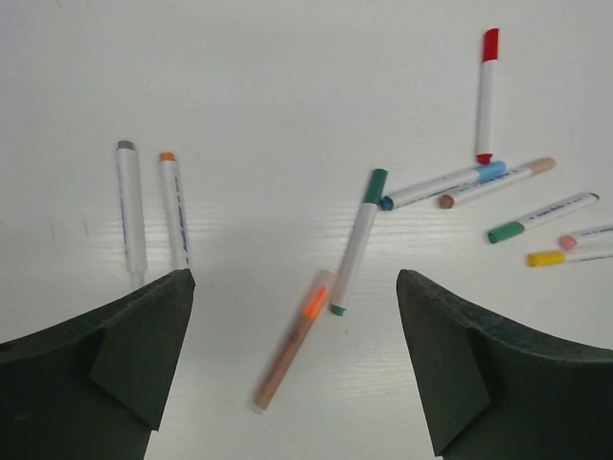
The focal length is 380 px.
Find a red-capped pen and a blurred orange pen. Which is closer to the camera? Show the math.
Red-capped pen: at (488, 91), depth ~ 33.3 cm
Blurred orange pen: at (292, 340), depth ~ 28.7 cm
Depths: 28.7 < 33.3
Closer to the camera: blurred orange pen
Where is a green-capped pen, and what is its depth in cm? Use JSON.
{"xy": [356, 240], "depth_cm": 30.3}
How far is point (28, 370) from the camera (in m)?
0.063
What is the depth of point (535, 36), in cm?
34.9
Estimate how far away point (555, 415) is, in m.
0.057
